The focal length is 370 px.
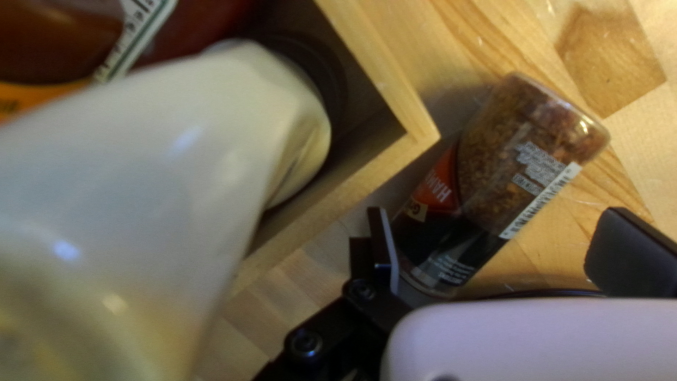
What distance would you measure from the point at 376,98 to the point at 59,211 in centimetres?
13.9

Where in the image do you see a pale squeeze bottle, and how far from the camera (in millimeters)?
(170, 162), 42 millimeters

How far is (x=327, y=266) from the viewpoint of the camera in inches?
8.27

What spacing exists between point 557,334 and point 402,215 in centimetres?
9.4

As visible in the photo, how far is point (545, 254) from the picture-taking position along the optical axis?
0.192 meters

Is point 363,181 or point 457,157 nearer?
point 363,181

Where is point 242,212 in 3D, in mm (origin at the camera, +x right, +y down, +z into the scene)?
(-12, 2, 49)

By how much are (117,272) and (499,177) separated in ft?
0.422

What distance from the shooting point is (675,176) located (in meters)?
0.168

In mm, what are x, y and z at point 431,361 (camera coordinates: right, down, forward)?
(18, 31, 70)

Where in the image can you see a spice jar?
(518, 159)

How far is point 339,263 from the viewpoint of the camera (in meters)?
0.208

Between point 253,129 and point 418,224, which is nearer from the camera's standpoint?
point 253,129

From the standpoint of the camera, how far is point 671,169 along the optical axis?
167 millimetres

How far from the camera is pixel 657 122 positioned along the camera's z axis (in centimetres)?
15.9

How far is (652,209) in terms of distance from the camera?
0.176 meters

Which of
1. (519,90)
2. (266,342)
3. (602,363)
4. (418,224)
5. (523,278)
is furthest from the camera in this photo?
(266,342)

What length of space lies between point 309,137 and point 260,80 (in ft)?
0.104

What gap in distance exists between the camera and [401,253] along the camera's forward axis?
16.0cm
